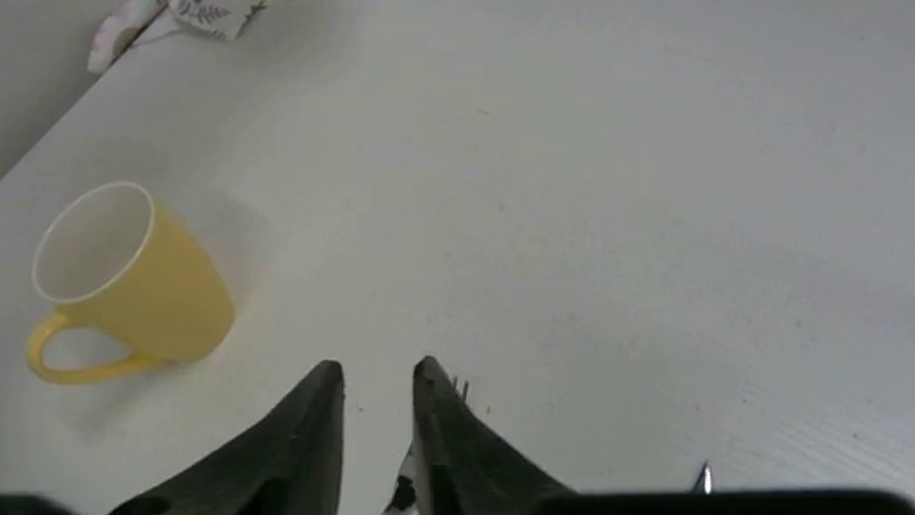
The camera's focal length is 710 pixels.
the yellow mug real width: 9cm
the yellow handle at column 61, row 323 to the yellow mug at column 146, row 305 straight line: 5cm
